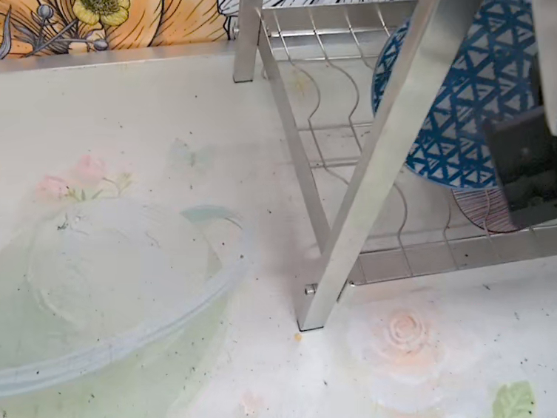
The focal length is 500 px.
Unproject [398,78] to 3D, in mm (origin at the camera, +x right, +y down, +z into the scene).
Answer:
(47, -48, 211)

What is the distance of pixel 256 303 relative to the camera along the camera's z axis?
1.297ft

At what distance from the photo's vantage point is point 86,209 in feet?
1.383

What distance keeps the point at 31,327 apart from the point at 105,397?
78 mm

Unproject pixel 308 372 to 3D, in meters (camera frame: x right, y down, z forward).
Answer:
(0.021, 0.116, 0.371)

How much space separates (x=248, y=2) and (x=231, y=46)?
115mm

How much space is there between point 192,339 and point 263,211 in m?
0.129

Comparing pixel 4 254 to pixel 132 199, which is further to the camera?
pixel 132 199

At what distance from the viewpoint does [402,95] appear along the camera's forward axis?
0.687 feet

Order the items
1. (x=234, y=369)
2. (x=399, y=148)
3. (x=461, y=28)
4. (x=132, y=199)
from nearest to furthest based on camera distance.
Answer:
(x=461, y=28) → (x=399, y=148) → (x=234, y=369) → (x=132, y=199)

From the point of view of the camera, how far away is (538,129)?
234 mm

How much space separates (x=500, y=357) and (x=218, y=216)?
254 millimetres

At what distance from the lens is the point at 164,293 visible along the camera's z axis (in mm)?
389

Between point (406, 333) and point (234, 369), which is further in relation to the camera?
point (406, 333)

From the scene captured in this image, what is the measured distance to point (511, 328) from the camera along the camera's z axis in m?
0.416

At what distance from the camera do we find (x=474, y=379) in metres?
0.388

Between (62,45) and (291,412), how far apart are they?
43.2 cm

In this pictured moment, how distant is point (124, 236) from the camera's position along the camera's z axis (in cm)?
41.2

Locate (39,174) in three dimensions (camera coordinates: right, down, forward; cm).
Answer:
(-21.5, -2.7, 43.4)

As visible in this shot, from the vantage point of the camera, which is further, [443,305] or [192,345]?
[443,305]

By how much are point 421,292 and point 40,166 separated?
0.350 meters

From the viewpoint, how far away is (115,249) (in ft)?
1.325

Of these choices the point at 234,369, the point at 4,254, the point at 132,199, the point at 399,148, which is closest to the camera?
the point at 399,148
